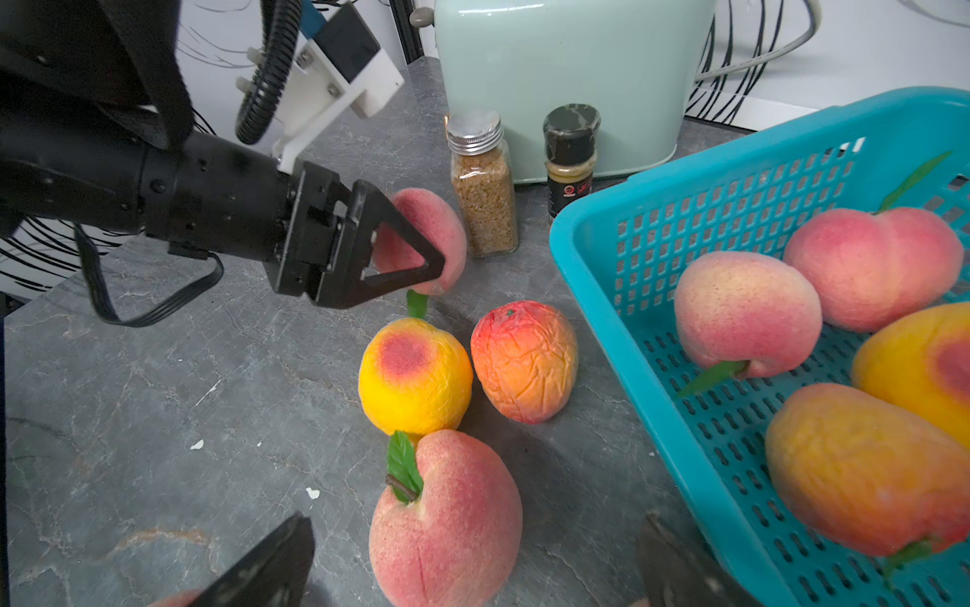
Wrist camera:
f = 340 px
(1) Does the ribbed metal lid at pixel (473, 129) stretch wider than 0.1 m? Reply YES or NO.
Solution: NO
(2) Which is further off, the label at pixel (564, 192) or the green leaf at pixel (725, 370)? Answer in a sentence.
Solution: Between the green leaf at pixel (725, 370) and the label at pixel (564, 192), the one that lies farther from the camera is the label.
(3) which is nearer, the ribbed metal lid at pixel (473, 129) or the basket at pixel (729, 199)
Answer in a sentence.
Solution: Comparing the ribbed metal lid at pixel (473, 129) and the basket at pixel (729, 199), the smaller distance from the camera belongs to the basket.
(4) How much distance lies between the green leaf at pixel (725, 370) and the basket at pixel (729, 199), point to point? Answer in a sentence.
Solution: The distance separating the green leaf at pixel (725, 370) and the basket at pixel (729, 199) is roughly 4.0 in.
